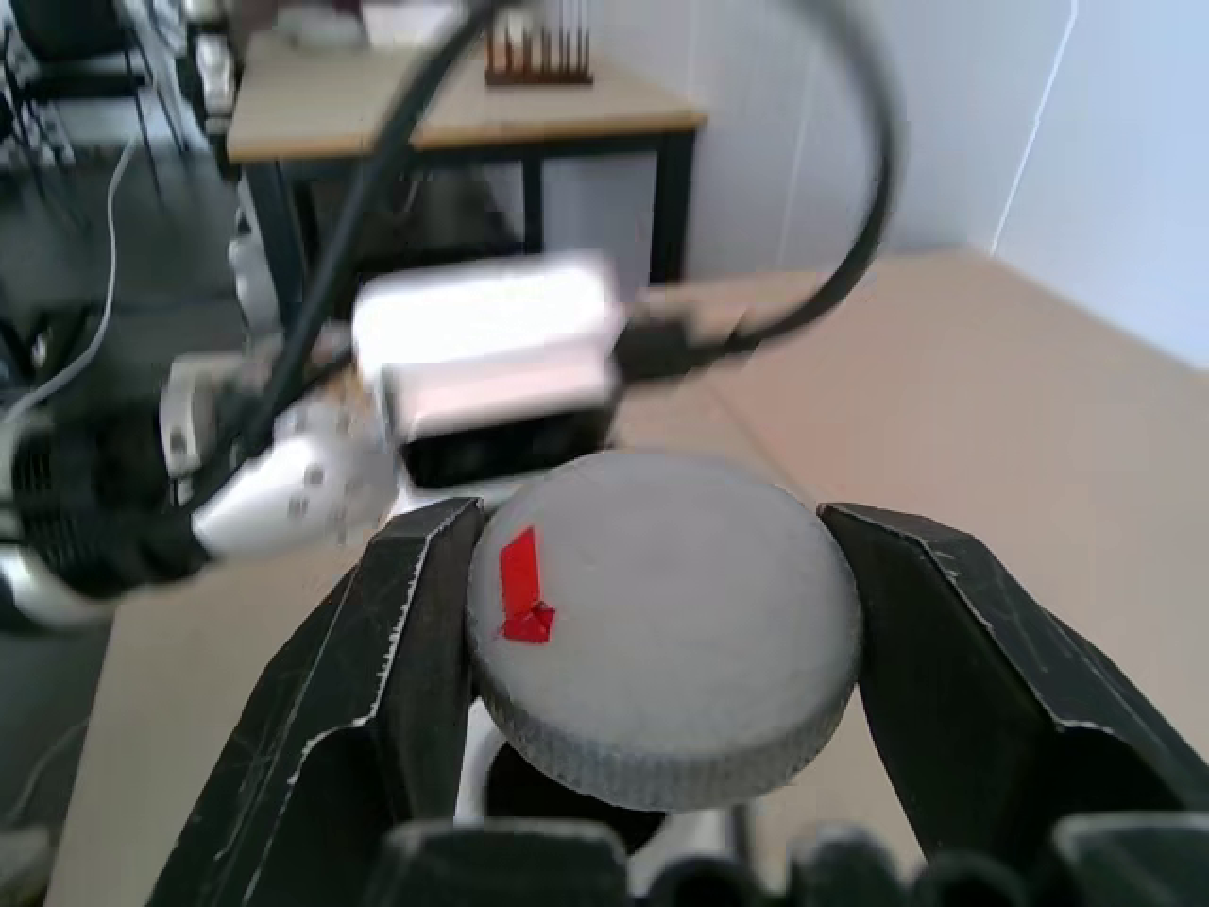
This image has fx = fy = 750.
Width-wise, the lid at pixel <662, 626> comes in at 4.5 centimetres.
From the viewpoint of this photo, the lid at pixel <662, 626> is 8.3 centimetres away.
